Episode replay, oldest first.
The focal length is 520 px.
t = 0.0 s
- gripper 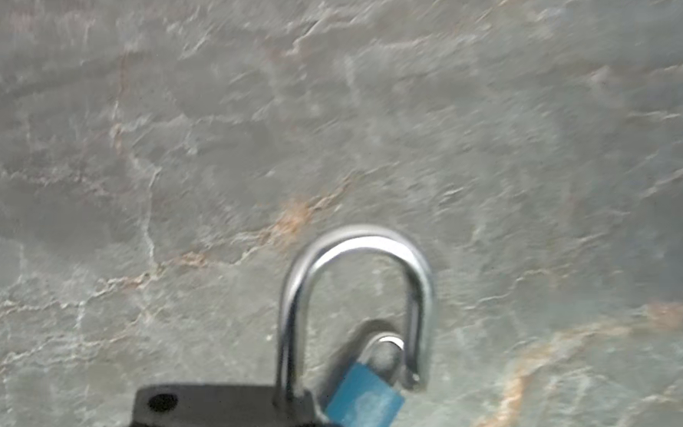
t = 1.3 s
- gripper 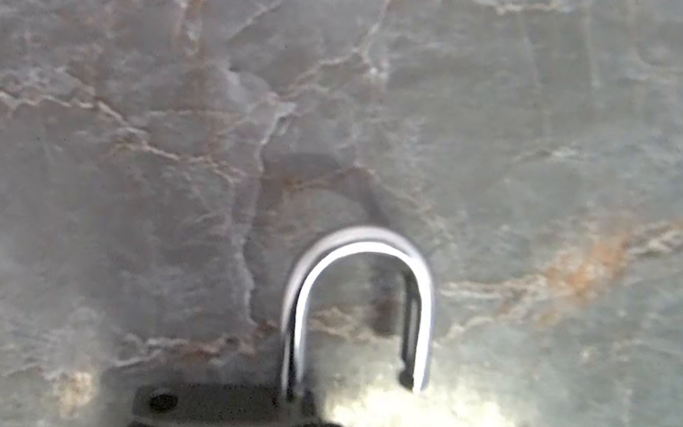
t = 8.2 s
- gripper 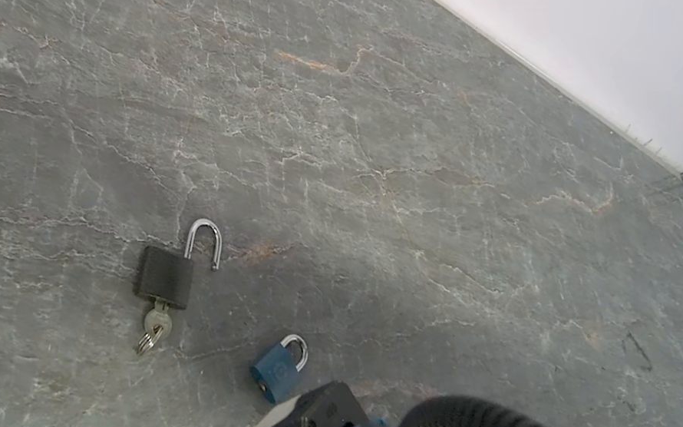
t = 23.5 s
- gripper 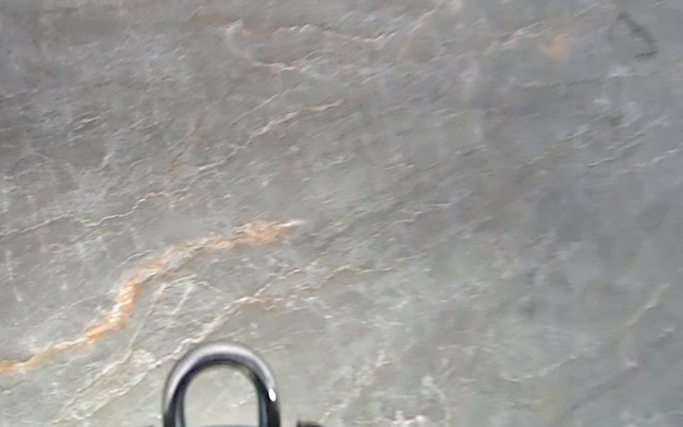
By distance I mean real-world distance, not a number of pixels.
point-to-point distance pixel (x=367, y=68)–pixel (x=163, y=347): 18.3 centimeters
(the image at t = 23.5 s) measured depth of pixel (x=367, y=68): 30.7 centimeters
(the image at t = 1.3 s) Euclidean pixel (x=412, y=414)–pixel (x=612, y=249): 4.7 centimeters
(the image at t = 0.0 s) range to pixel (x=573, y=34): 27.4 centimeters
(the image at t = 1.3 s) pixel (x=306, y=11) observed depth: 8.7 centimeters
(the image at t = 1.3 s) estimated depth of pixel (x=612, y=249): 11.1 centimeters
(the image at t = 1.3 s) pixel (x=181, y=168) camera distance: 8.9 centimeters
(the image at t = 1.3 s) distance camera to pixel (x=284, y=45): 8.8 centimeters
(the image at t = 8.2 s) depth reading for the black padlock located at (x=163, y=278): 29.7 centimeters
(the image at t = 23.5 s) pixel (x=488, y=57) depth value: 35.4 centimeters
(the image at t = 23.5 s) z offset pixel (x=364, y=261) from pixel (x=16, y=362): 9.4 centimeters
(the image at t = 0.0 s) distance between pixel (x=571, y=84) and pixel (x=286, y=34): 13.4 centimeters
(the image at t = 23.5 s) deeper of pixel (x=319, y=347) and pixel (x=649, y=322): pixel (x=649, y=322)
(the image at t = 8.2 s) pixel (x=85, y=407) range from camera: 25.8 centimeters
